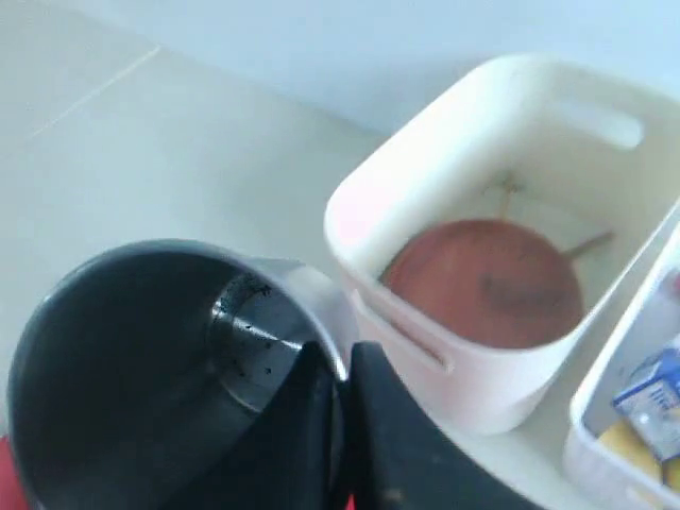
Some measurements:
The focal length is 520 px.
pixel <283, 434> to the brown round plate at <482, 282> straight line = 37.3cm
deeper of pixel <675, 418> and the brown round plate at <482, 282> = the brown round plate at <482, 282>
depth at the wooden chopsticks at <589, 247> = 46.6cm
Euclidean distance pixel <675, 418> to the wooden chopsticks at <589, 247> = 19.0cm
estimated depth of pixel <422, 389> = 37.6cm
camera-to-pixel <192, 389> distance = 16.0cm
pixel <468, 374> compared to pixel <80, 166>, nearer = pixel <468, 374>
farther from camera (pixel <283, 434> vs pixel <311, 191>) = pixel <311, 191>
